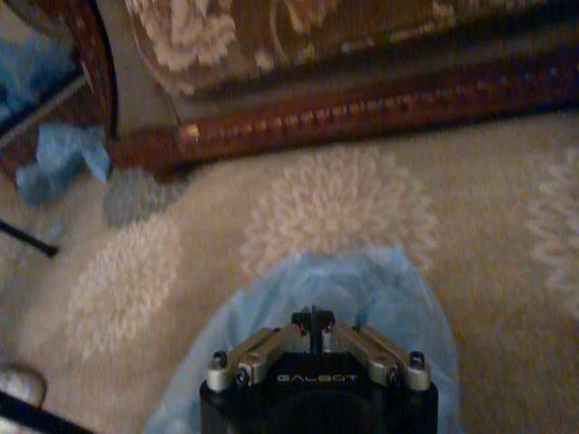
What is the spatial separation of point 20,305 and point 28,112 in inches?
23.28

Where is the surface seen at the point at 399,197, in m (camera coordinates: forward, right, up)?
(0.674, 0.244, 0.045)

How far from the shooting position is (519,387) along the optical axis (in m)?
0.428

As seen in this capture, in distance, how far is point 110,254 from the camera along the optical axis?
2.767 ft

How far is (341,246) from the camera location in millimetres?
645

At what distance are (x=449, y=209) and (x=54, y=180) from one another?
51.47 inches

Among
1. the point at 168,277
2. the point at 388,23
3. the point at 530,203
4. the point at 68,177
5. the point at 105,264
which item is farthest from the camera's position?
the point at 68,177

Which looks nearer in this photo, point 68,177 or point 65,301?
point 65,301

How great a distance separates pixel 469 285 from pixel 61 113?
1.423 meters

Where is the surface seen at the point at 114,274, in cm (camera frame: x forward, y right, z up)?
(79.6, -48.7, -10.3)

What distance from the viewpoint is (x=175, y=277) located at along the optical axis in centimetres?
73.1

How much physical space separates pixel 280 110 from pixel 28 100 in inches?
40.94

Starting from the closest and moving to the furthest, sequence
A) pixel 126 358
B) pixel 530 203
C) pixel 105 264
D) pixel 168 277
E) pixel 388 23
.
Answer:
pixel 388 23 < pixel 530 203 < pixel 126 358 < pixel 168 277 < pixel 105 264

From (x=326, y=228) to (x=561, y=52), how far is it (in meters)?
0.513

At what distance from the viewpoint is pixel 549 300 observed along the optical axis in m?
0.477

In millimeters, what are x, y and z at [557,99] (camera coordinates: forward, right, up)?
(598, 540, 190)

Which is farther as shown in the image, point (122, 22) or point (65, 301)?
point (65, 301)

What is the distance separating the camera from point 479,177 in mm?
642

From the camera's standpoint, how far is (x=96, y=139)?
1.098 metres

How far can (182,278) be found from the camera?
0.725 m

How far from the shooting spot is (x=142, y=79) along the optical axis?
0.720 metres

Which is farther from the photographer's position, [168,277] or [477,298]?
[168,277]

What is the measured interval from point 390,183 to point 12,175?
4.488 feet
